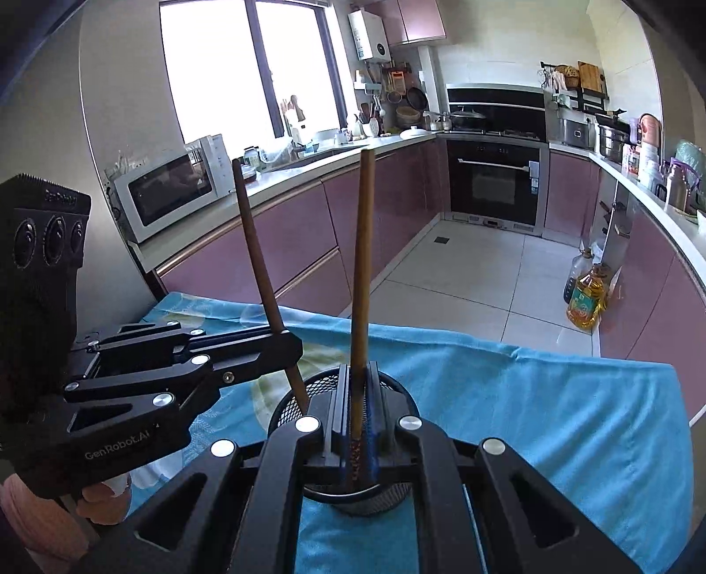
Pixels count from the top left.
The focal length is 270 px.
Which one is more distant from the lens: pixel (277, 122) or pixel (526, 200)?
Pixel (526, 200)
Which one is more distant from the lens: pixel (520, 399) or pixel (253, 82)?
Pixel (253, 82)
Which one is more distant from the lens: pixel (377, 210) or pixel (162, 155)?
Pixel (377, 210)
the camera and pixel (566, 211) less than 0.9 meters apart?
No
